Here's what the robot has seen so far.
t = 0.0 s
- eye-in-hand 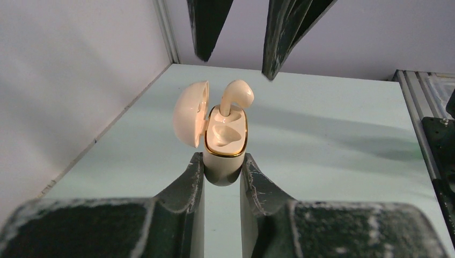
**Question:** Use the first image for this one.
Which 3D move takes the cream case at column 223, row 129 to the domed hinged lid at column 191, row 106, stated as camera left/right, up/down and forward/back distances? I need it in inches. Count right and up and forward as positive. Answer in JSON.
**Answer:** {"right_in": -0.6, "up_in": 0.5, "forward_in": -0.3}

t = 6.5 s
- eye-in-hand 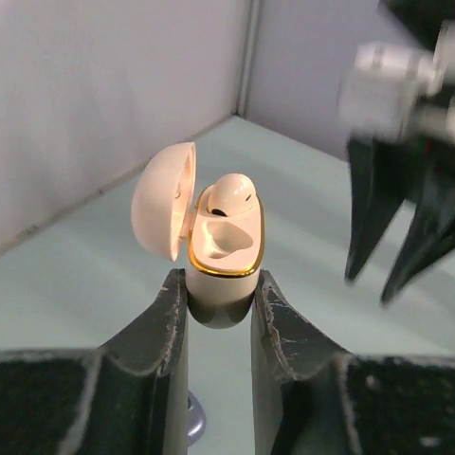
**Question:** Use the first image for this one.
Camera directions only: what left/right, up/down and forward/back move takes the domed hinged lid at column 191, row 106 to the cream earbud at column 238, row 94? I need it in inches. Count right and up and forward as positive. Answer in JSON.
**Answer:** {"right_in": 0.9, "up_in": 0.3, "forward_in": 0.2}

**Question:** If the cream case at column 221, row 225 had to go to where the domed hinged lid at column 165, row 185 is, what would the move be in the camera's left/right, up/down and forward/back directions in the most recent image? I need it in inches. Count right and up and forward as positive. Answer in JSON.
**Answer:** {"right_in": -0.6, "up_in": 0.4, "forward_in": -0.4}

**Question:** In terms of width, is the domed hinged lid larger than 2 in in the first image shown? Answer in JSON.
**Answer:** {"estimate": false}

